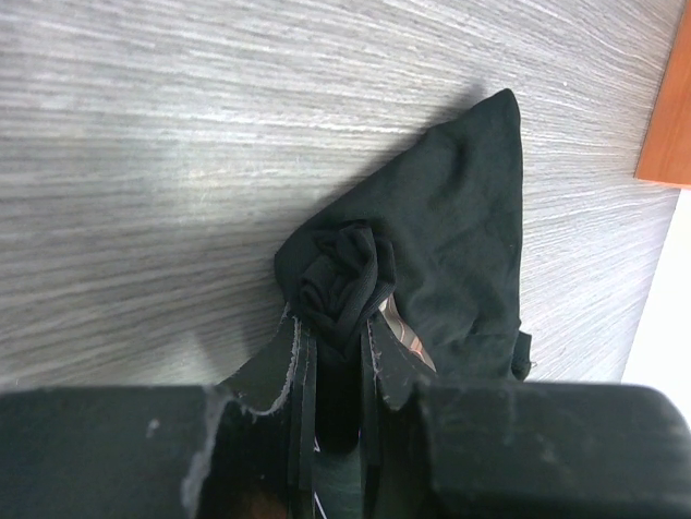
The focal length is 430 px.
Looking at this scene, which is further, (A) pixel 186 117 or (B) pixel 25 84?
(A) pixel 186 117

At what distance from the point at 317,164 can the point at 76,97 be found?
0.251 ft

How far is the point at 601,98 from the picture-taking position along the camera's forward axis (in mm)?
307

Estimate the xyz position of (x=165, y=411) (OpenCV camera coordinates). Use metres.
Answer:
(-0.014, 0.012, 0.033)

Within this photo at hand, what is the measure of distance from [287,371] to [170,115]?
0.08m

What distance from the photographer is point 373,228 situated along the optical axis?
0.17 meters

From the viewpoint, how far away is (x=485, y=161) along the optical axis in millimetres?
207

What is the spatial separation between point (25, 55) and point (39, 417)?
0.10 metres

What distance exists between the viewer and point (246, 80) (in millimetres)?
130

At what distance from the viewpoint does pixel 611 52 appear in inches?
11.75

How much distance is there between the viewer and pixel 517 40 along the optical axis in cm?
21.8

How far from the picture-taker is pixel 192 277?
0.14 metres

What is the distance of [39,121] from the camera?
0.10 m

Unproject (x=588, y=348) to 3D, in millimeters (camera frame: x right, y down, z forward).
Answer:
(265, 97, 462)

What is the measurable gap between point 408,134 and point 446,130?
0.84 inches

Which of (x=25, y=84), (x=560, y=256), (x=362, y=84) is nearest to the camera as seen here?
(x=25, y=84)

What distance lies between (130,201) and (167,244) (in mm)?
17

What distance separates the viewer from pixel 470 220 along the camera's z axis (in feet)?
0.70

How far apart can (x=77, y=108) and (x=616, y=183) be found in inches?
16.31

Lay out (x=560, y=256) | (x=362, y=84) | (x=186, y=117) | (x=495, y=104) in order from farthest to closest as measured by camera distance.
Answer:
(x=560, y=256), (x=495, y=104), (x=362, y=84), (x=186, y=117)

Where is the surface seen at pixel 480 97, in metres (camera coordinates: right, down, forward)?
(0.067, -0.080, 0.211)

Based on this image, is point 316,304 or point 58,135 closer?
point 58,135

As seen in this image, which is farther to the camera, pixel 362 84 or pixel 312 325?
pixel 362 84
